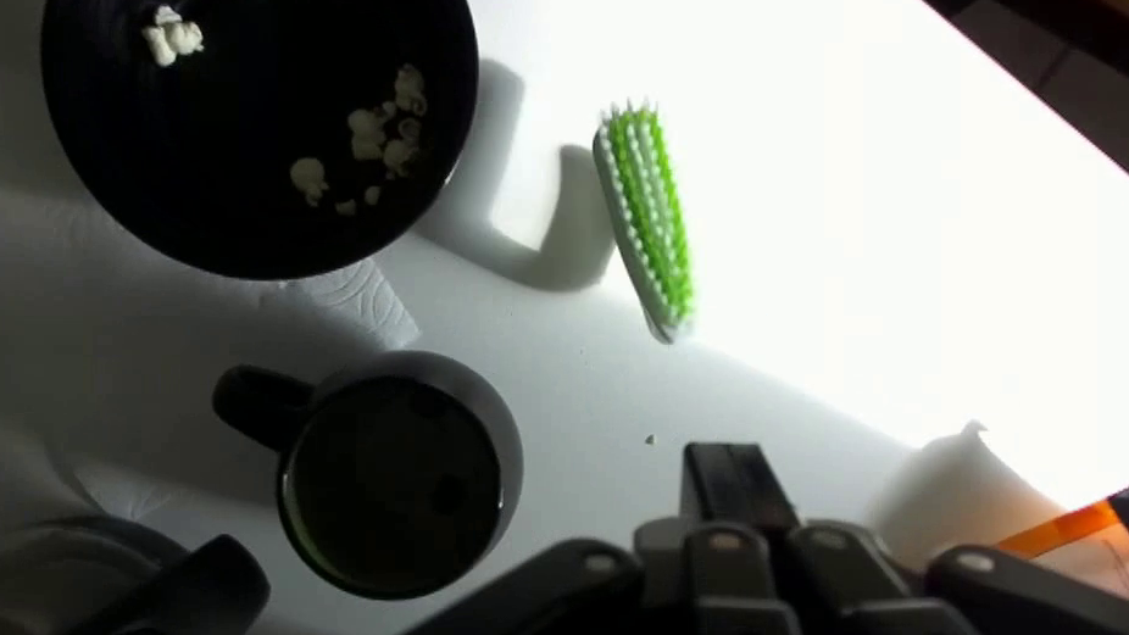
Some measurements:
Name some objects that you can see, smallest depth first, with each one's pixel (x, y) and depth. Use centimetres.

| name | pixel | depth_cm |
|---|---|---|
| black mug | [398, 473] | 35.6 |
| green scrub brush | [635, 174] | 40.6 |
| popcorn piece | [171, 37] | 41.2 |
| popcorn piece | [409, 84] | 42.2 |
| popcorn piece | [307, 173] | 42.5 |
| popcorn piece | [368, 135] | 42.5 |
| popcorn piece | [399, 154] | 42.7 |

